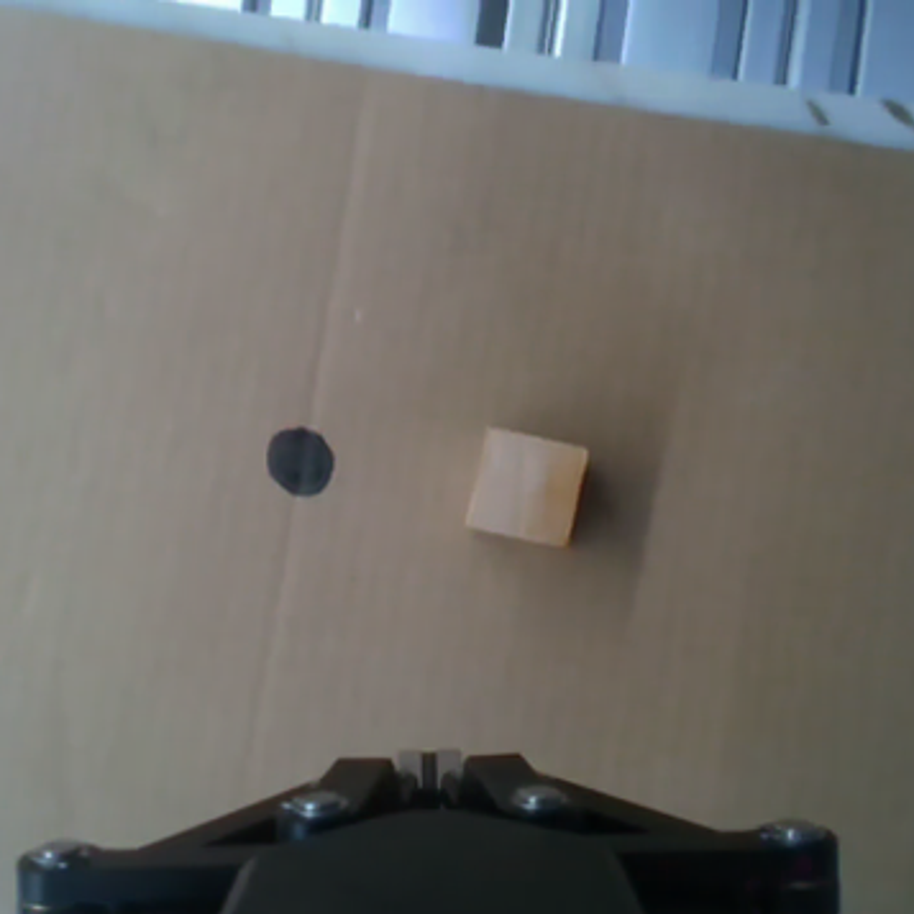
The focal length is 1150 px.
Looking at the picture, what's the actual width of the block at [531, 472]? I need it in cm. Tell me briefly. The block at [531, 472] measures 3 centimetres across.
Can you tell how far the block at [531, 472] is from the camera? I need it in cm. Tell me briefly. The estimated depth of the block at [531, 472] from the camera is 35 centimetres.
